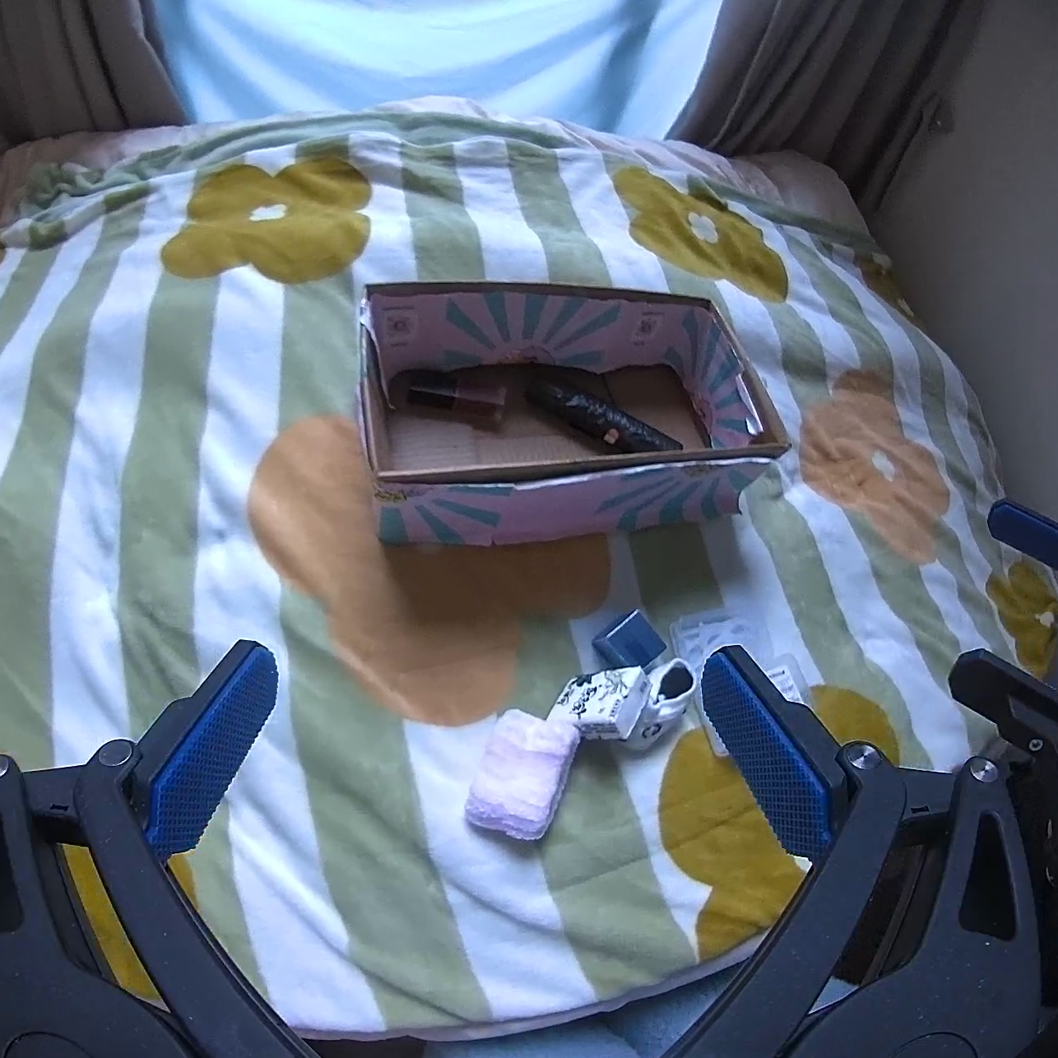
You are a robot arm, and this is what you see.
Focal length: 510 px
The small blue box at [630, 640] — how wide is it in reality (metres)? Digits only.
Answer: 0.042
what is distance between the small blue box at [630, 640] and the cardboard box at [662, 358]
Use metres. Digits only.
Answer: 0.288
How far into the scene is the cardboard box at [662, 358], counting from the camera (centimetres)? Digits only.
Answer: 47.4
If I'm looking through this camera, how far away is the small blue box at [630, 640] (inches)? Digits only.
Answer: 13.4
